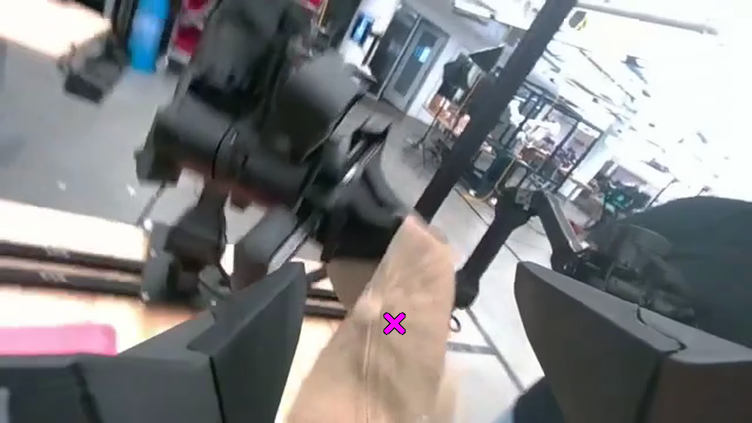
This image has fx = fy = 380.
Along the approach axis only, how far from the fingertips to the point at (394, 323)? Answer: 0.070 metres more.
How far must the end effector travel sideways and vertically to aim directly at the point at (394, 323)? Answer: Correction is 0.003 metres left and 0.065 metres down.
